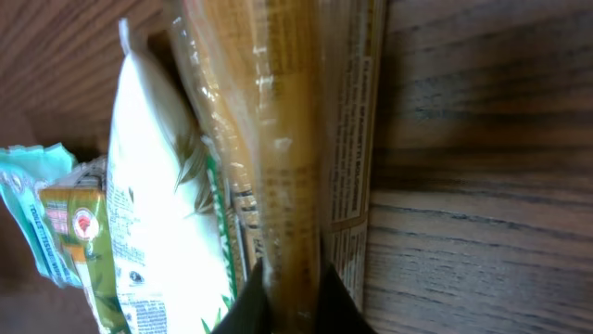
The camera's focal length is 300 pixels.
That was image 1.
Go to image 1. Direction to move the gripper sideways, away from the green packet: right.
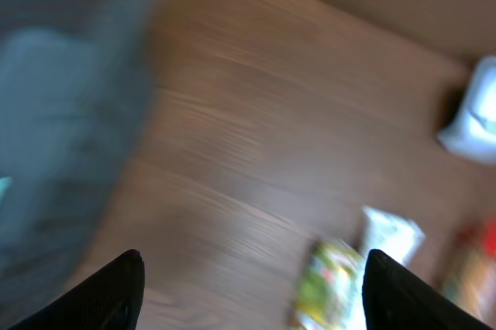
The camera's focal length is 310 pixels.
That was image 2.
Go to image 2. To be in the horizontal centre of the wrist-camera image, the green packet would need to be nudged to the left.
